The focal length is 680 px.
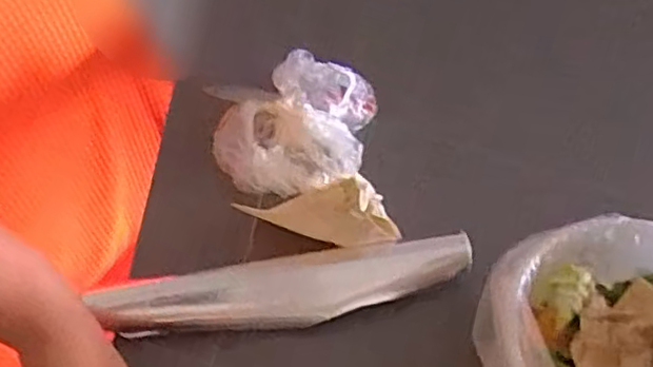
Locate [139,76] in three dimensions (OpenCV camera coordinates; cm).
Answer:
(-18.8, -10.8, 68.4)

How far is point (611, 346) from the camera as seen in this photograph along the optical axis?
16.96 inches

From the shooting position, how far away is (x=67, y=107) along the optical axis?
0.679m

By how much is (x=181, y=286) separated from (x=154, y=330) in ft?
0.132

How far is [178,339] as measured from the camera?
0.527 meters

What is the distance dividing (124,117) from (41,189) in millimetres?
118

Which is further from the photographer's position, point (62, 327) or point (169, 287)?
point (169, 287)

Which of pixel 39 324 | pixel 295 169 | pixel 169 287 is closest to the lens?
pixel 39 324

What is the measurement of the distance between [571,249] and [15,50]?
0.519 m

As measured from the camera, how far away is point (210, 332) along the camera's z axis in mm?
534

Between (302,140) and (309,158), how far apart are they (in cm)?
1.8

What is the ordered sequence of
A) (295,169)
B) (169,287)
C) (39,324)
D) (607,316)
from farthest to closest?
1. (295,169)
2. (169,287)
3. (607,316)
4. (39,324)

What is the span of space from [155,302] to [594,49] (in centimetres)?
61.9

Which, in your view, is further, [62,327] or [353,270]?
[353,270]

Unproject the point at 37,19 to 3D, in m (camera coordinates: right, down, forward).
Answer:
(-0.265, -0.150, 0.622)

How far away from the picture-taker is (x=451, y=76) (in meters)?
0.974

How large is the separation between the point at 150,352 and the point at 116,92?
0.288 m

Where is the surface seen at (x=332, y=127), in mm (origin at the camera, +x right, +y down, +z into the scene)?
(5, -48, 575)

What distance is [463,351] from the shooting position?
1.907ft

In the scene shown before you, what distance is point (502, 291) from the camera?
1.447 ft

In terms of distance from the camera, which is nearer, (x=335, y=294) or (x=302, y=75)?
(x=335, y=294)

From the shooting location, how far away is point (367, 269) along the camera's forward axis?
53.8 cm

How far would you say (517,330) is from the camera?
416mm
